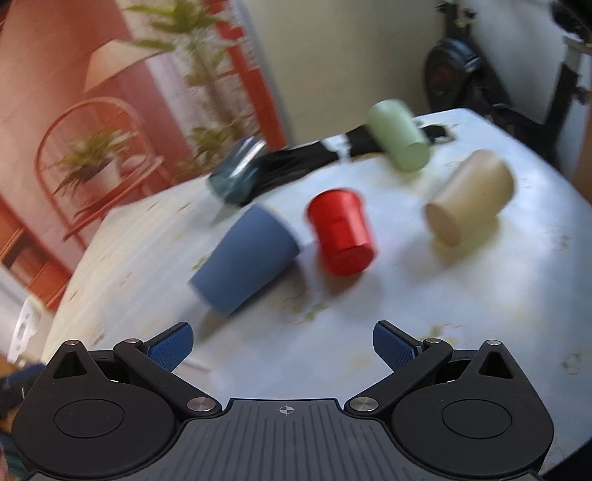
Q1. Tell me how far into the scene the red cup at <342, 231> sits, measured from the camera. Give it in centimetres. No need to be exact.
A1. 24 cm

Q2. Find the real distance, not the image one, between the beige cup at <468, 198> and the red cup at <342, 231>. Give it in centimetres. No need to be exact.
A2. 13 cm

Q3. Between the green cup at <400, 139> and the black cloth at <296, 163>, what's closest to the camera?
A3. The green cup

Q4. How far from the camera would you say the dark teal cup at <237, 172> is in centimetres? No need to be exact.
A4. 37 cm

Q5. From this vantage point, how far off is the beige cup at <468, 198> in centimetres? No need to be exact.
A5. 21 cm

Q6. For this image, determine the depth of the spot at pixel <332, 278>. Give it in centimetres. No need to be exact.
A6. 27 cm

Q7. What is the distance between the blue cup at <246, 265> and the green cup at <400, 139>, measured point to point in centimetres? No need to be exact.
A7. 25 cm

Q8. Tell me how far into the scene the blue cup at <246, 265> sits, measured from the camera. Give it in centimetres. No need to be exact.
A8. 25 cm

